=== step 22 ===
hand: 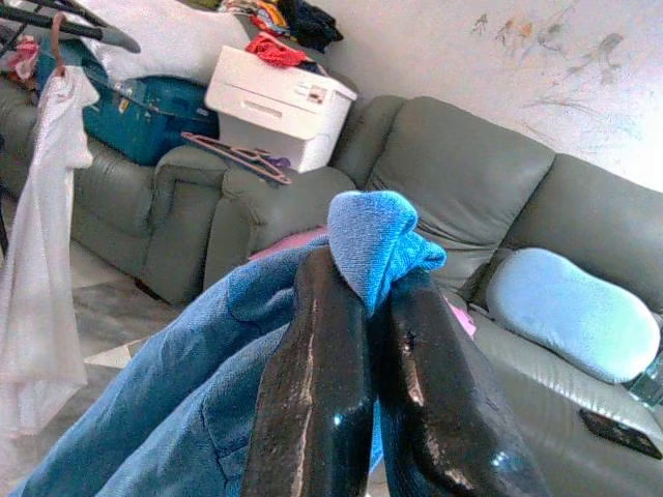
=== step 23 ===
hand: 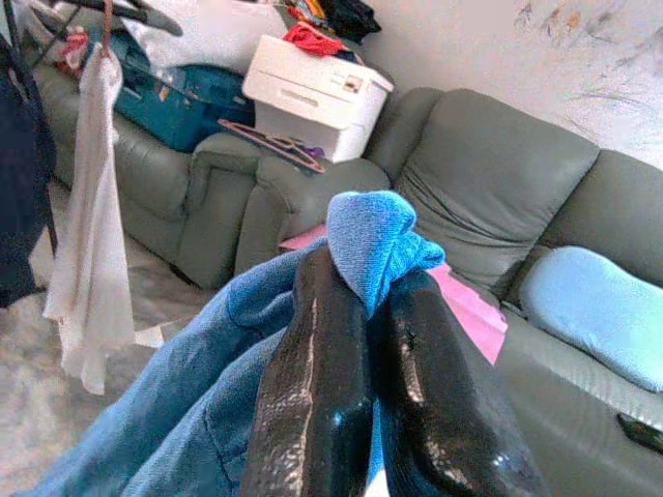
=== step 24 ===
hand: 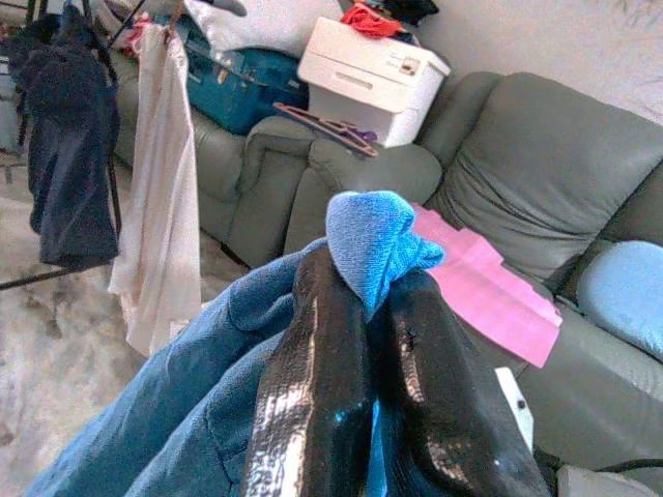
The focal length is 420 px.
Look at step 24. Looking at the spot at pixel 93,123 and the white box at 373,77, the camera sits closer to the spot at pixel 93,123.
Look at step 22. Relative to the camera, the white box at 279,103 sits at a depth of 1148 millimeters.
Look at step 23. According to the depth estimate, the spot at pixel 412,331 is 66 millimeters from the camera.
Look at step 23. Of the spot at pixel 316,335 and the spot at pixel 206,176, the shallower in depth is the spot at pixel 316,335.
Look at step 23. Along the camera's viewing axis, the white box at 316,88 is 1156 millimeters out.
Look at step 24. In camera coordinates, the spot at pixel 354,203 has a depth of 79 millimeters.
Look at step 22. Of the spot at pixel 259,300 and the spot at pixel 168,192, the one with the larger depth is the spot at pixel 168,192.
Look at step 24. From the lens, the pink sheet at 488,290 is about 1038 millimeters away.
